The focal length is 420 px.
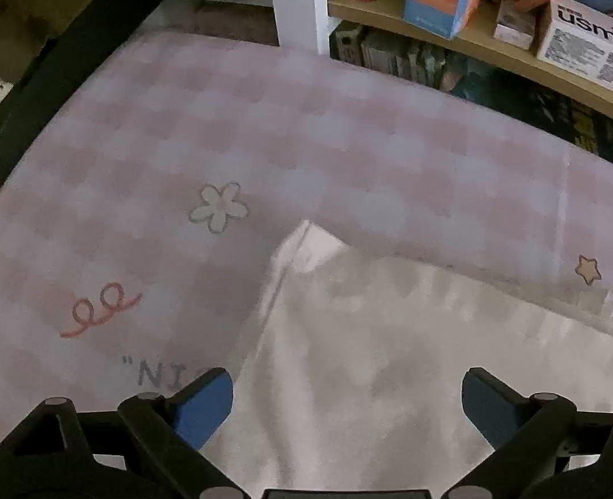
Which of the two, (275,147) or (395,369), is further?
(275,147)

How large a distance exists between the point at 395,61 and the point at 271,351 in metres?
0.280

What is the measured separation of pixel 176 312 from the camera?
240 millimetres

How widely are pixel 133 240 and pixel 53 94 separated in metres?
0.196

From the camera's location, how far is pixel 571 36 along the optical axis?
227 millimetres

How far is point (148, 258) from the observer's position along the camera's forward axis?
10.13 inches

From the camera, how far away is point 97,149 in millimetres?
305

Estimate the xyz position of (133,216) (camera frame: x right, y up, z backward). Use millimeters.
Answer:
(-119, 23, -273)

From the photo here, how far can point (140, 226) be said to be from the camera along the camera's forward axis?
0.268m

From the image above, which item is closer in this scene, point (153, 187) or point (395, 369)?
point (395, 369)

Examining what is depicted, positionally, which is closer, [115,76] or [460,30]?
[460,30]

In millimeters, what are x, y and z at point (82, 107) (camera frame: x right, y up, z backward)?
(-206, 130, -332)

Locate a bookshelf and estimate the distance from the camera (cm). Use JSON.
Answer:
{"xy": [557, 78], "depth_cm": 25.5}

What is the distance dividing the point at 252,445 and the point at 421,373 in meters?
0.097

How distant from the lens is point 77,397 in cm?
22.1

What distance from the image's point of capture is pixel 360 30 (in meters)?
0.374

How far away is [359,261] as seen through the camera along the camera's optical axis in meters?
0.239

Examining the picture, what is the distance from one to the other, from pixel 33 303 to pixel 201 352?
13.7 cm
